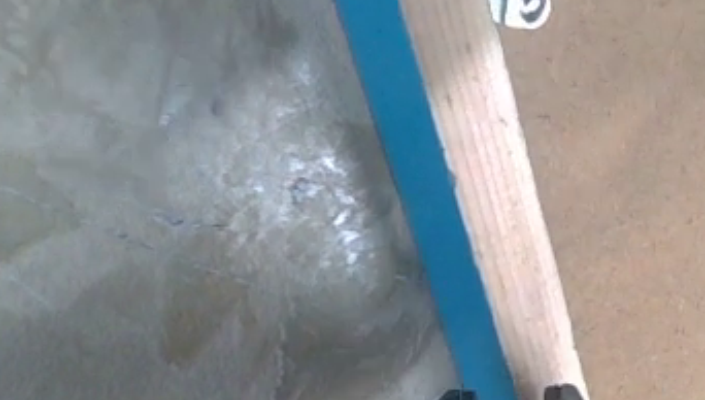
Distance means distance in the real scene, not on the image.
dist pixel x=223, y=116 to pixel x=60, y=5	2.5 centimeters
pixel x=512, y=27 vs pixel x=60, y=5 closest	pixel x=60, y=5
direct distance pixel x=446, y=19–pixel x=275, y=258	4.5 centimeters
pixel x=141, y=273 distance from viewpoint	13.7 centimeters
